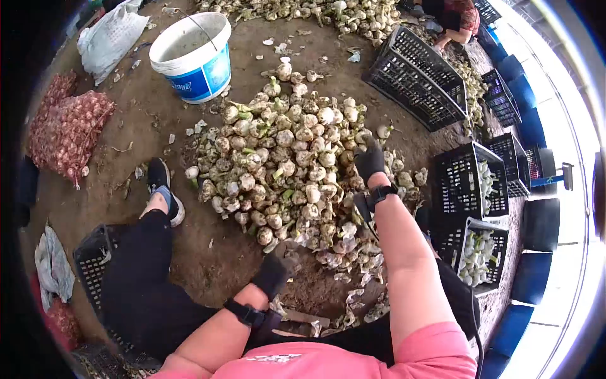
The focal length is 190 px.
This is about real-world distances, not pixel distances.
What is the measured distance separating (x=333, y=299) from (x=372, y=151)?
501 mm

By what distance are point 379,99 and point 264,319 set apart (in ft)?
2.73

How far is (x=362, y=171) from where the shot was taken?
44.9cm

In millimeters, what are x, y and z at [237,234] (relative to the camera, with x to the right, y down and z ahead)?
(-231, 120, 562)

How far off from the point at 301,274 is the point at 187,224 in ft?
1.32

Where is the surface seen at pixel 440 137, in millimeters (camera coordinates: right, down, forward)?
(637, -287, 780)

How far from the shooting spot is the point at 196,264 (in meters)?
0.51

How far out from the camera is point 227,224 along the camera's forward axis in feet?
1.82

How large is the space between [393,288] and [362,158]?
0.30 meters

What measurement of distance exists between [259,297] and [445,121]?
953 millimetres

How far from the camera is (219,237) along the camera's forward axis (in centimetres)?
54.5

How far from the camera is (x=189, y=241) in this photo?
516 millimetres

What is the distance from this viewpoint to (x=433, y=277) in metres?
0.24

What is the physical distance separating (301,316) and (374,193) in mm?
473

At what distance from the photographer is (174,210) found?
0.47 m

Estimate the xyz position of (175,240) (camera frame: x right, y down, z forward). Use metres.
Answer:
(-0.440, 0.144, 0.502)

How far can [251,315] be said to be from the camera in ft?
0.91

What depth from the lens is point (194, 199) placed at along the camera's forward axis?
1.747ft
